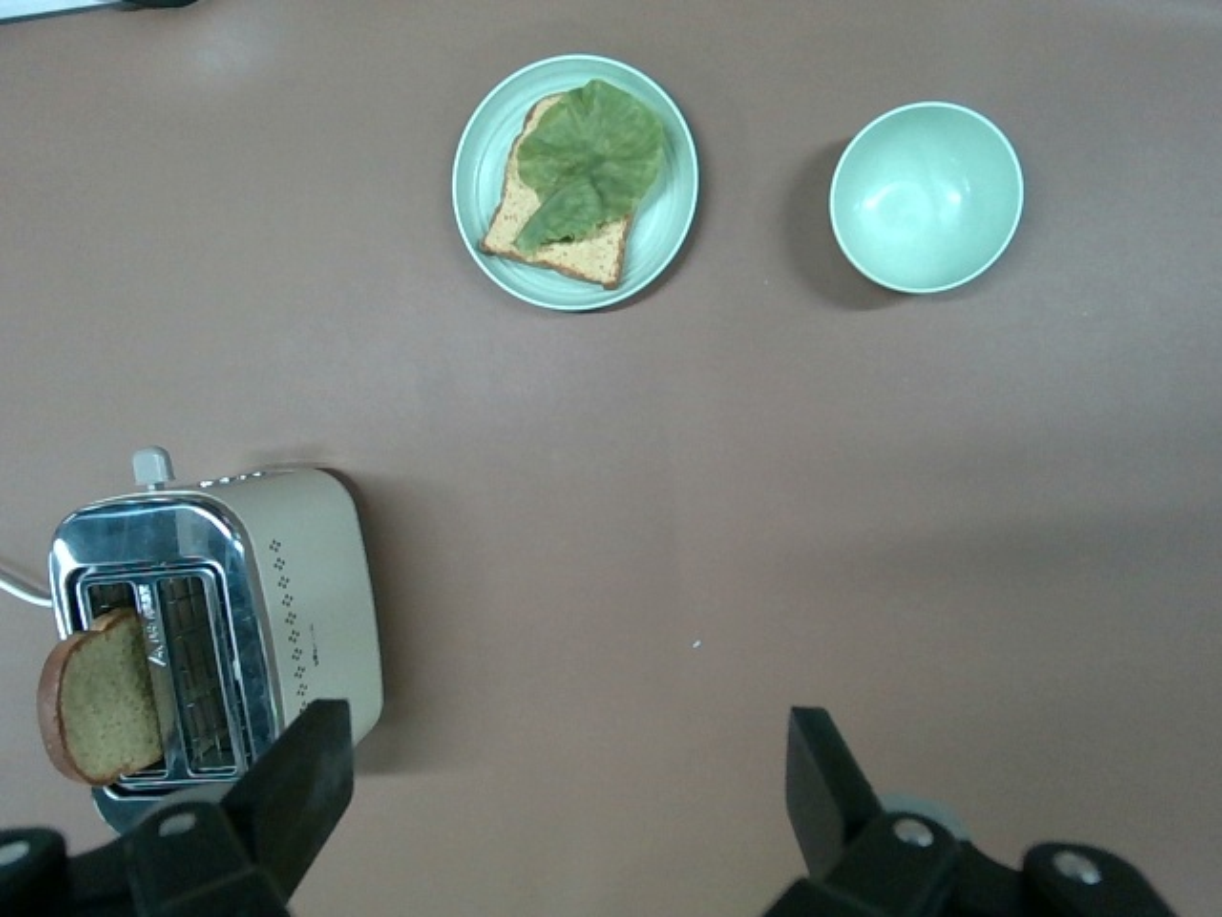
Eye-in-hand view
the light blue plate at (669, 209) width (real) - 19.8 centimetres
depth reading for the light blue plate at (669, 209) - 59.1 centimetres
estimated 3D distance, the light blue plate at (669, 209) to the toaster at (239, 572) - 41.5 centimetres
